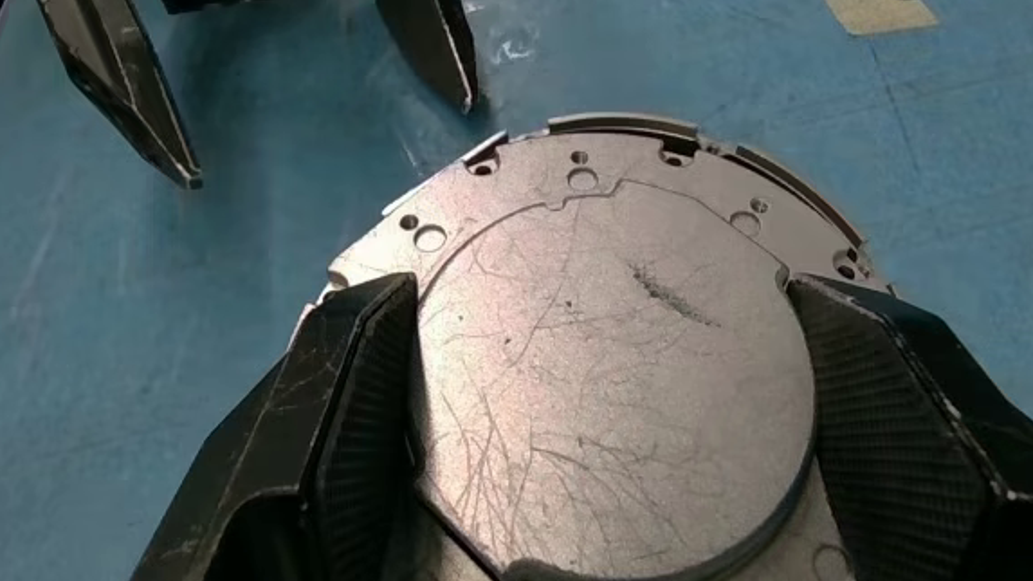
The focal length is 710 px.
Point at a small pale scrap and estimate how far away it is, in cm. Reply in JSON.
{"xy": [866, 11], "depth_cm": 19.6}
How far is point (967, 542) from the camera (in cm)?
6.3
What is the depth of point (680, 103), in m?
0.181
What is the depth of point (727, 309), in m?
0.096
